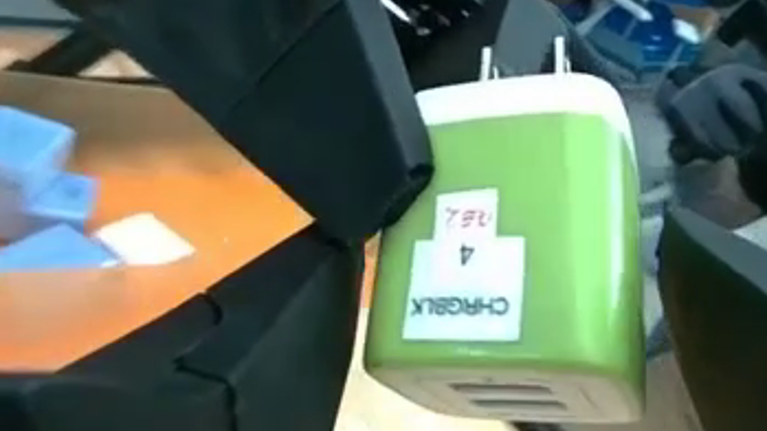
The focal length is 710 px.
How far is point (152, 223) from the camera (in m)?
0.437
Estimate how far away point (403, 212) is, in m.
0.095
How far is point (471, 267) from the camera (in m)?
0.090
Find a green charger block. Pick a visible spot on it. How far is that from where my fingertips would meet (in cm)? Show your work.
Where the fingertips would meet: pixel (507, 237), depth ≈ 11.0 cm
Green charger block: pixel (506, 328), depth ≈ 8.6 cm
Ahead = object depth - fingertip depth = 8.6 - 11.0 = -2.4 cm
Right of the fingertips ≈ -0.2 cm
Down from the fingertips ≈ 0.7 cm
Distance = √(ahead² + right² + down²) = √((-2.4)² + (-0.2)² + 0.7²) = 2.5 cm
